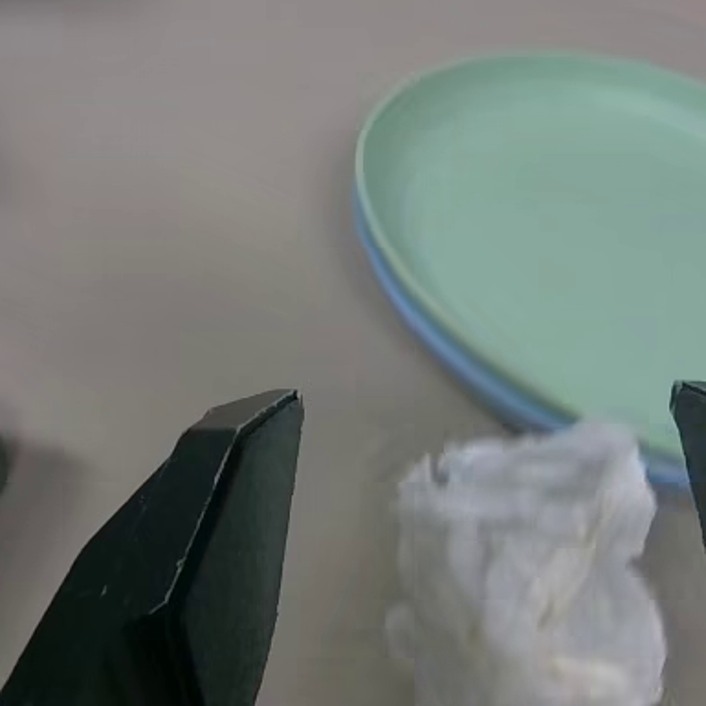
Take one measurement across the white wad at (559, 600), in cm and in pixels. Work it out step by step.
True size ~ 4.5 cm
Endpoints: (387, 613), (653, 593)
Size in the image = sqrt((653 - 387)**2 + (613 - 593)**2) = 267 px
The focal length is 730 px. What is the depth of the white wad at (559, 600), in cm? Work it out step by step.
Distance from the camera = focal length * true size / size in the image = 730 * 4.5 / 267 = 12.3 cm
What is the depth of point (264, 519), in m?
0.083
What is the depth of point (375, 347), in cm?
19.4
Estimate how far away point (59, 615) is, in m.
0.060
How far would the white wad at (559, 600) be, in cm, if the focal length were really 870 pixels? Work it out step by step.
Distance from the camera = focal length * true size / size in the image = 870 * 4.5 / 267 = 14.7 cm
